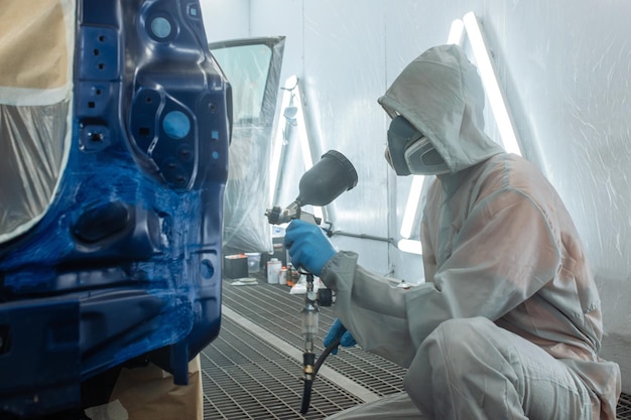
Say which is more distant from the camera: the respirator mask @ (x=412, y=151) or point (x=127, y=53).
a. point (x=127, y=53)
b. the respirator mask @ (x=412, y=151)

b

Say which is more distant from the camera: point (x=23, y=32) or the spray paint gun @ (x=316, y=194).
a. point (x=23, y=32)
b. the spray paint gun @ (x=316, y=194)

b

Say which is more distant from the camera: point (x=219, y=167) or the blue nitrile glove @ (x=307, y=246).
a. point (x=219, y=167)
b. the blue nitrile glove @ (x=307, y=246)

b

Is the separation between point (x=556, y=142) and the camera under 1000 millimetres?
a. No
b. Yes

a

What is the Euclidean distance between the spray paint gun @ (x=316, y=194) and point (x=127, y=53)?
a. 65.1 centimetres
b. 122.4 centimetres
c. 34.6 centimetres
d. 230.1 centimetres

a

